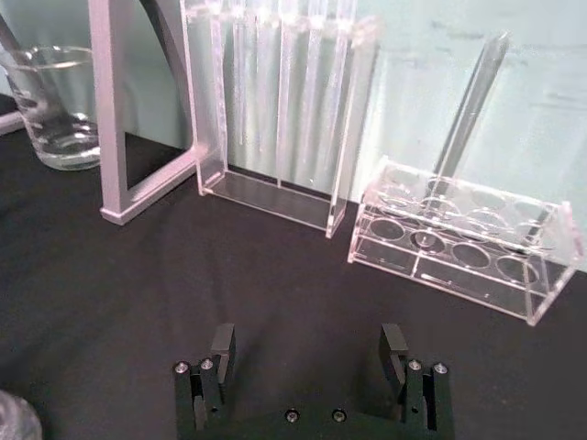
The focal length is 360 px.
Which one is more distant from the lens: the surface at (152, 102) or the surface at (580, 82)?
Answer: The surface at (152, 102)
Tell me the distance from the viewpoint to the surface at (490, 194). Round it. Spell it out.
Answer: Thirty-two centimetres
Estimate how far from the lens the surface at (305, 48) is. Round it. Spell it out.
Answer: Thirty-two centimetres
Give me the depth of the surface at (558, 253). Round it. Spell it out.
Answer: Thirty centimetres
